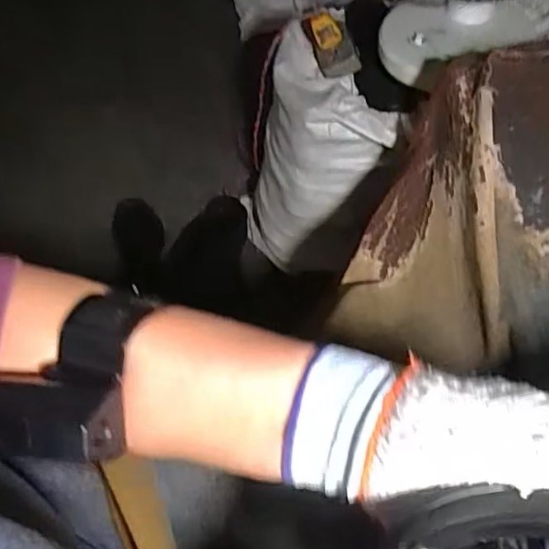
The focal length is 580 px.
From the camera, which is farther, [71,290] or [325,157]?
[325,157]

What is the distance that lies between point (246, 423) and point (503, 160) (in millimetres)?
432

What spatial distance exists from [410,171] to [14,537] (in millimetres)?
558

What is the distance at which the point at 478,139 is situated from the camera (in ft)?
1.82

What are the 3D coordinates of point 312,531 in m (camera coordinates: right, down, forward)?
(0.031, 0.192, 0.422)

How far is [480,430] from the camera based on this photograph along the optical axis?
0.21 metres

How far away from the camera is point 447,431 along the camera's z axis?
21.7 centimetres

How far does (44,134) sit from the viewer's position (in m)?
1.75

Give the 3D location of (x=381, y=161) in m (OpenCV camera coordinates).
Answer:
(0.166, -0.169, 0.867)

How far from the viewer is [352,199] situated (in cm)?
93.0

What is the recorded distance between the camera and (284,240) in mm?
1080

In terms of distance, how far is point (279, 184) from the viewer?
1022mm

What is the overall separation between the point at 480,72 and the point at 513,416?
0.51 metres

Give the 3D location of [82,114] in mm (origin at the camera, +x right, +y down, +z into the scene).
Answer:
(-521, -438, 1660)

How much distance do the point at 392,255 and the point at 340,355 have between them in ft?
1.25

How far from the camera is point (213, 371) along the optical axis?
0.902 ft

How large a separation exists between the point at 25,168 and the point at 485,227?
5.368 feet

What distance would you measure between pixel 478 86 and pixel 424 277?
0.708 ft

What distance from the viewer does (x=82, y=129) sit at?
1676 millimetres
